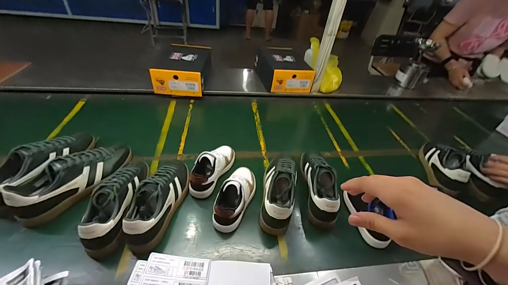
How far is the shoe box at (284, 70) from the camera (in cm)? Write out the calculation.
Edges: (254, 70), (314, 70)
Real size across the view ≈ 30.1 cm
Size in pixels = 314 - 254 = 60 px
Focal length ≈ 230 px
Distance = focal length * real size / size in pixels = 230 * 30.1 / 60 = 115.4 cm
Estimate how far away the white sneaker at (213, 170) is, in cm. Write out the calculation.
Edges: (228, 145), (191, 195)
Real size across the view ≈ 18.1 cm
Size in pixels = sqrt((228 - 191)^2 + (195 - 145)^2) = 62 px
Distance = focal length * real size / size in pixels = 230 * 18.1 / 62 = 67.1 cm
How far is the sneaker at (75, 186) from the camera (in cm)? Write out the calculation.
Edges: (8, 214), (128, 146)
Real size across the view ≈ 35.4 cm
Size in pixels = sqrt((128 - 8)^2 + (214 - 146)^2) = 138 px
Distance = focal length * real size / size in pixels = 230 * 35.4 / 138 = 59.0 cm
